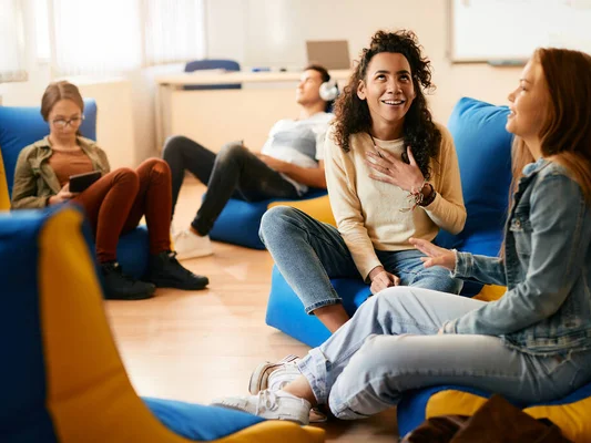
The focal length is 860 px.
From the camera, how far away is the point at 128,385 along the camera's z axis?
1332 millimetres

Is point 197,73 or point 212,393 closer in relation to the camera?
point 212,393

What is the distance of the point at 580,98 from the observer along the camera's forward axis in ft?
5.85

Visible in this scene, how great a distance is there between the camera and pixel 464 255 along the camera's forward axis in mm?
2054

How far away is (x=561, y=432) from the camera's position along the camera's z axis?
5.40 feet

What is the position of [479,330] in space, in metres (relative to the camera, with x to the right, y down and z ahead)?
(0.40, 0.23, 1.83)

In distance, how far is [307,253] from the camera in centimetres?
256

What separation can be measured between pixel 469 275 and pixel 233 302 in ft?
5.28

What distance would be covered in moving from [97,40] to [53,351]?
505cm

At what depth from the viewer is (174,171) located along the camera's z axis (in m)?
4.41

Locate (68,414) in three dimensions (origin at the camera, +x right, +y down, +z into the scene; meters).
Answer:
(-0.32, 0.28, 1.22)

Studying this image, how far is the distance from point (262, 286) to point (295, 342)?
823mm

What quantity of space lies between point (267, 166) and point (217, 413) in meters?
2.72

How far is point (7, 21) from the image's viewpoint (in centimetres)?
449

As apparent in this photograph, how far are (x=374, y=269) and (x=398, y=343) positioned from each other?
710mm

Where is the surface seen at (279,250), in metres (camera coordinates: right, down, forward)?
(-0.05, 0.09, 2.58)

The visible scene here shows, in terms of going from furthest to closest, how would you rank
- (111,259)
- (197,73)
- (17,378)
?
(197,73) > (111,259) > (17,378)

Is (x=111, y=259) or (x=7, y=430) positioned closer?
(x=7, y=430)

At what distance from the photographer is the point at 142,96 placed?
6.98 meters

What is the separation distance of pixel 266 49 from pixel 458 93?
189cm

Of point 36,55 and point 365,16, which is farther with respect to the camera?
point 365,16

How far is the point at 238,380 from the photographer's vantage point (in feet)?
8.60

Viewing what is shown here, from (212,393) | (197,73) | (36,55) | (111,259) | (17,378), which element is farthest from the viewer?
(197,73)
